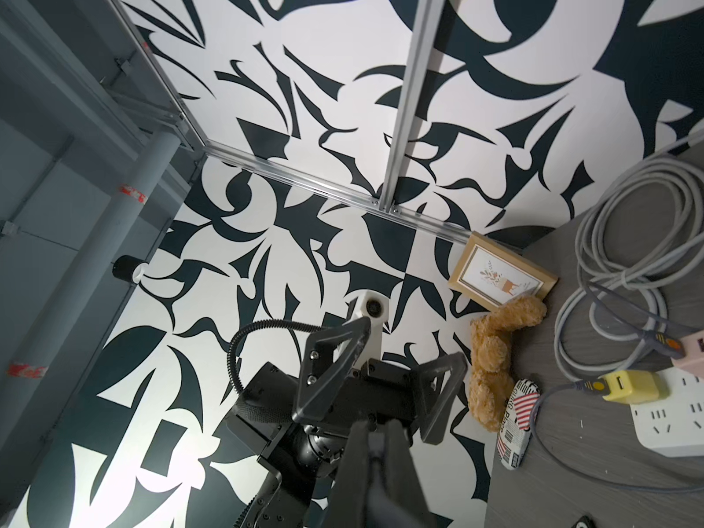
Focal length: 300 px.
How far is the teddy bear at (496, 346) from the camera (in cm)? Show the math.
Actual span ~ 25.1 cm
Opposite edges: (470, 411), (517, 296)
Span in the image = sqrt((517 - 470)**2 + (411 - 296)**2) = 124 px
Distance = focal length * actual span / span in the image = 300 * 25.1 / 124 = 60.7 cm
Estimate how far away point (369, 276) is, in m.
0.80
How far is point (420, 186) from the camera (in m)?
0.72
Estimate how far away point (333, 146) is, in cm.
68.2
